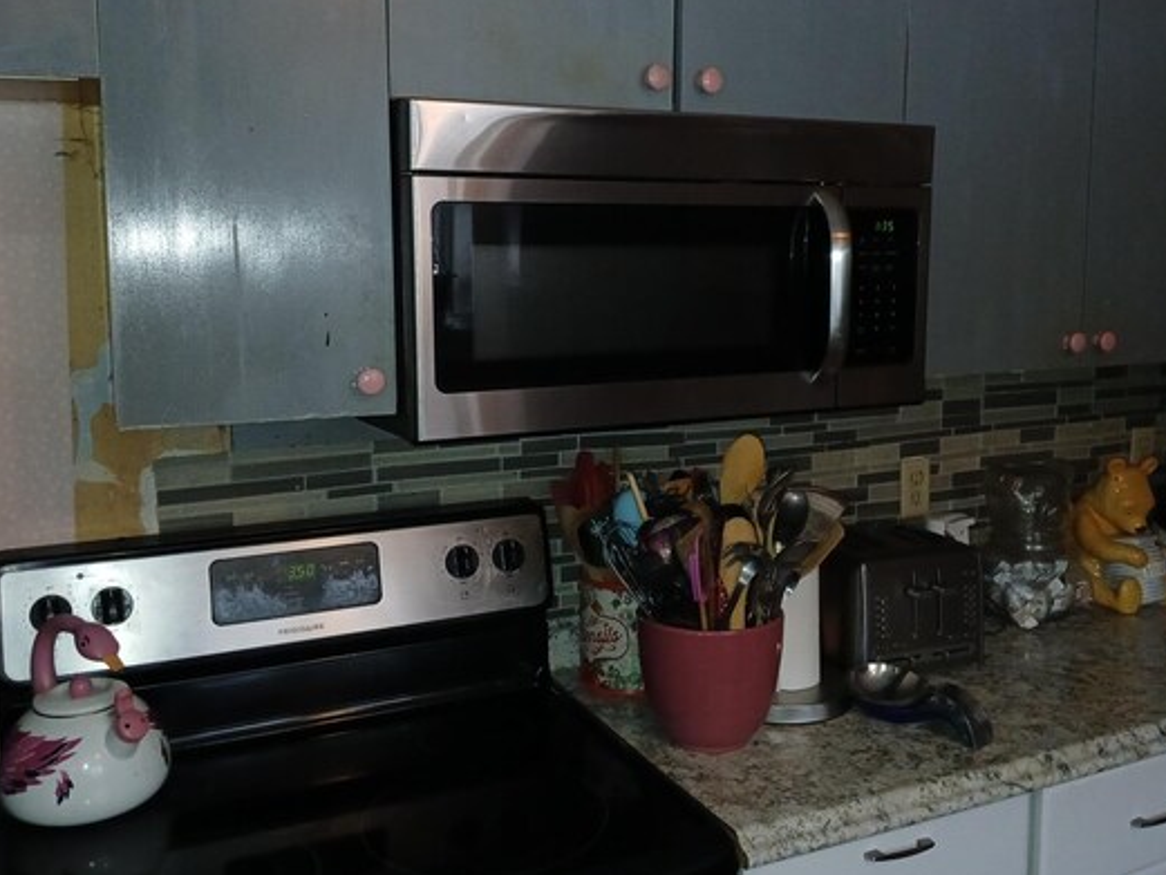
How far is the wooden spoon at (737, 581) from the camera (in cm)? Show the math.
Opposite edges: (743, 518), (727, 630)
True size across the view ~ 13.4 cm
Apparent size = sqrt((743 - 727)**2 + (630 - 518)**2) = 113 px
Focal length ~ 1170 px
Depth = focal length * true size / apparent size = 1170 * 13.4 / 113 = 138.7 cm
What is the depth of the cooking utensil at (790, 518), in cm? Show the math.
Opposite edges: (797, 488), (783, 548)
True size across the view ~ 7.4 cm
Apparent size = sqrt((797 - 783)**2 + (548 - 488)**2) = 62 px
Depth = focal length * true size / apparent size = 1170 * 7.4 / 62 = 139.6 cm
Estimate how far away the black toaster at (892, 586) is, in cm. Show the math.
Opposite edges: (820, 592), (982, 592)
True size across the view ~ 23.2 cm
Apparent size = 982 - 820 = 162 px
Depth = focal length * true size / apparent size = 1170 * 23.2 / 162 = 167.6 cm
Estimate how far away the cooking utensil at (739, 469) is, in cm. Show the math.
Opposite edges: (743, 434), (743, 504)
True size across the view ~ 9.1 cm
Apparent size = 504 - 434 = 70 px
Depth = focal length * true size / apparent size = 1170 * 9.1 / 70 = 152.1 cm
